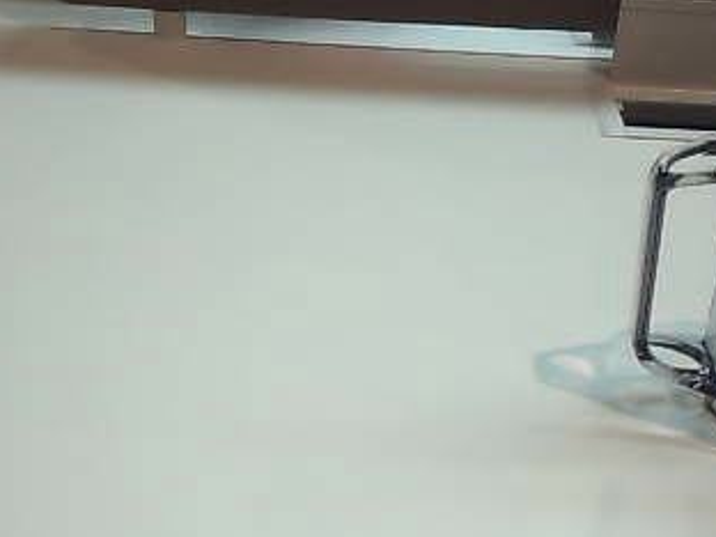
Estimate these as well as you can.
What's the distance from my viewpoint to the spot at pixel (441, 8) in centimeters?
74.0 centimetres
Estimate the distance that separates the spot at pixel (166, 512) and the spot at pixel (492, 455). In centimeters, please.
11.3 centimetres
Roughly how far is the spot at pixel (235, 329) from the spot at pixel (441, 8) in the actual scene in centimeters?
39.1 centimetres
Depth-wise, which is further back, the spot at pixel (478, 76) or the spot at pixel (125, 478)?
The spot at pixel (478, 76)
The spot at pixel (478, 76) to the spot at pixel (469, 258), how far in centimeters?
26.8 centimetres
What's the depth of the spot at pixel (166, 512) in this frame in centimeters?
32.3 centimetres
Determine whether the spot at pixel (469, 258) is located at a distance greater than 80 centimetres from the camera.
No
